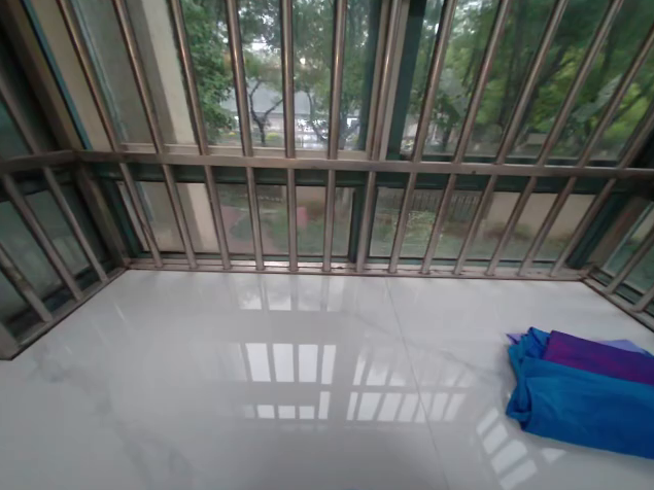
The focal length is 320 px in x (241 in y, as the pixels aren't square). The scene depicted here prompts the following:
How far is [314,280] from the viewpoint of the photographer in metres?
1.017

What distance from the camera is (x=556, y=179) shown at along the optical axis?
2.599ft

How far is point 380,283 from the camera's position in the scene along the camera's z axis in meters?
1.028

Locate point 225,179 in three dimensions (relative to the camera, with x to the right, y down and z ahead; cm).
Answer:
(-26.4, -22.5, 85.0)

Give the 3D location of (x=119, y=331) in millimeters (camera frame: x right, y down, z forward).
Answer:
(-665, 368, 1033)

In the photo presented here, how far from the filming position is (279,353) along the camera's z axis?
4.220ft

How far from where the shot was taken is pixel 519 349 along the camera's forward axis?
62.6 cm

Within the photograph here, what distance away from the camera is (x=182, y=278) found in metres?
0.993

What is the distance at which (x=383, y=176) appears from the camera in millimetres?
820

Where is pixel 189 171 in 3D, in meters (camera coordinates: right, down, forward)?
(-0.356, -0.250, 0.848)

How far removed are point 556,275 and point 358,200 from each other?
0.712 m

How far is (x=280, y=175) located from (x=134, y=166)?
1.230 ft

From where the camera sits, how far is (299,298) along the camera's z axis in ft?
3.532

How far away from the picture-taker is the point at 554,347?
0.583 m

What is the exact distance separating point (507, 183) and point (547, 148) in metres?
0.127
